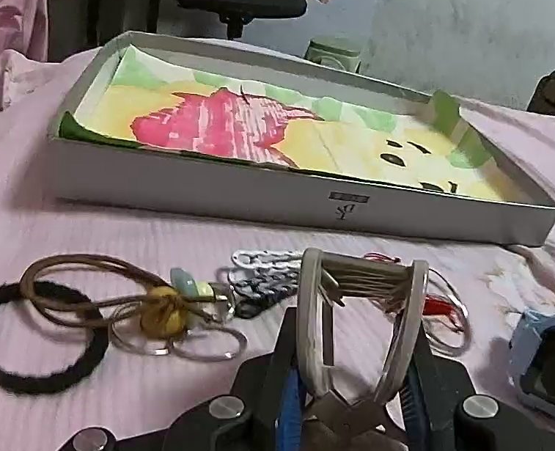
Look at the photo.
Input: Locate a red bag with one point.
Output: Not in frame.
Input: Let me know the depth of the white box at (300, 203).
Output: Approximately 24.2 cm.
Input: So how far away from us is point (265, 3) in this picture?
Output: Approximately 148.4 cm.
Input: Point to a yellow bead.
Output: (161, 317)
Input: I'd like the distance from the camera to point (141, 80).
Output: Approximately 37.3 cm.
